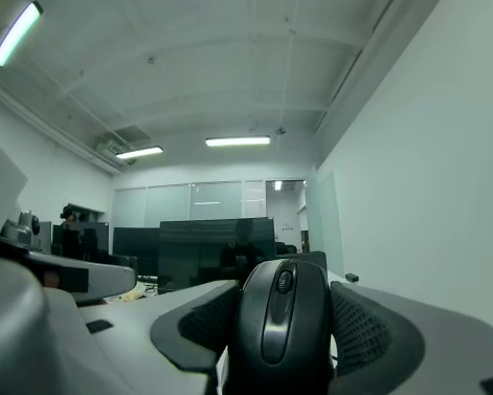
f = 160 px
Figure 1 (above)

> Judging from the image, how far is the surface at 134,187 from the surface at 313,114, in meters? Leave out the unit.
5.43
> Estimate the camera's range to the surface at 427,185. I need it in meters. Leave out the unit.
0.76
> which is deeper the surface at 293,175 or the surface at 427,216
surface at 293,175
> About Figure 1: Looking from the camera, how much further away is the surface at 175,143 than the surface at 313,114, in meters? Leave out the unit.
0.93
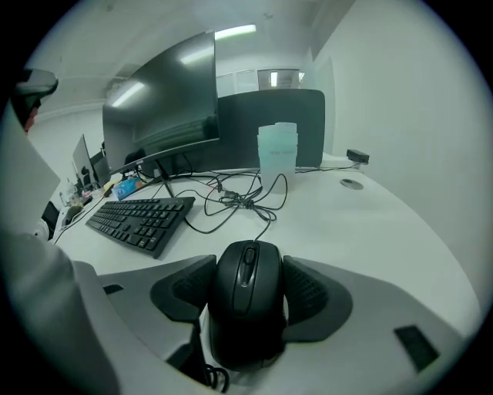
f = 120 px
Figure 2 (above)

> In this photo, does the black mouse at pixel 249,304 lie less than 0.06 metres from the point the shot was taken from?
No.
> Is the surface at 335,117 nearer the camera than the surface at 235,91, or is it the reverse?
surface at 335,117
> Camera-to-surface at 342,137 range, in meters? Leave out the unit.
1.30
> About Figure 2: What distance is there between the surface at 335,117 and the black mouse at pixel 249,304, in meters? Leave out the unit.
2.27
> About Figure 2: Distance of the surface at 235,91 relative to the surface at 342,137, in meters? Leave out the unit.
2.61
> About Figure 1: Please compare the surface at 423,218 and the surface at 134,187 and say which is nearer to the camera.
surface at 423,218
